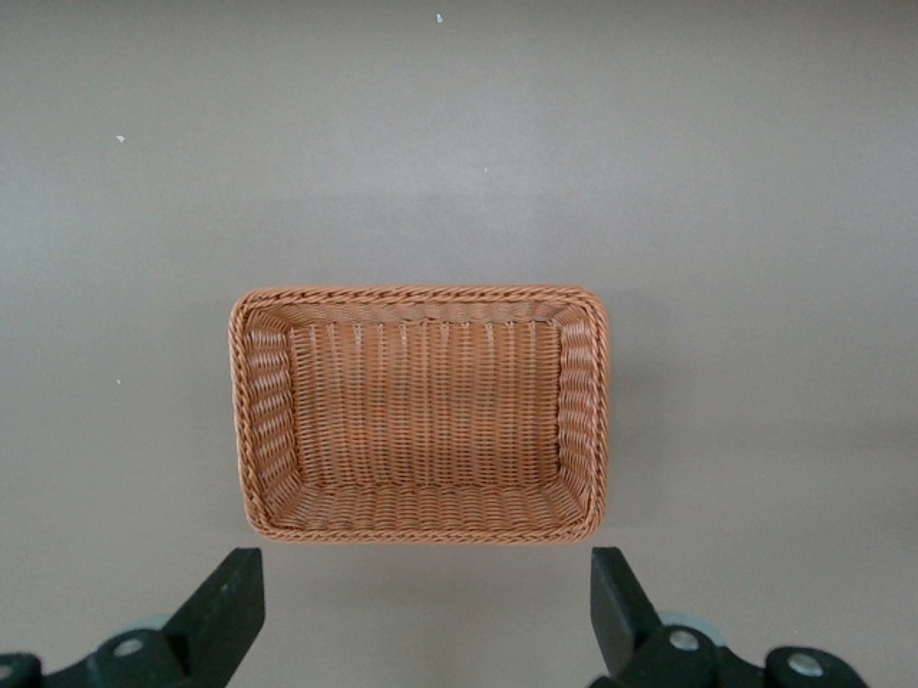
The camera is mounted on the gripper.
Can you tell me the distance from the gripper's fingers to the brown basket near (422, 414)? [metres] Roughly is fine.

Approx. 0.40 m.

